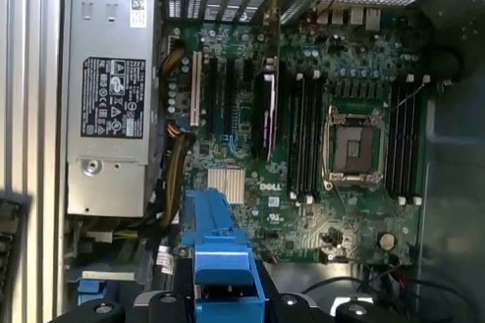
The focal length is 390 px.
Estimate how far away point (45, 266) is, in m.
0.492
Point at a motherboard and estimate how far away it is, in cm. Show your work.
Location: (309, 134)
Edge pixels: (297, 25), (300, 261)
Size in pixels = √((300 - 297)² + (261 - 25)²) = 236 px
Actual size ≈ 29.0 cm
Depth = focal length × actual size / size in pixels = 390 × 29.0 / 236 = 47.9 cm
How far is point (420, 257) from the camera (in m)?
0.478
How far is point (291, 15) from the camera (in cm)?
41.6
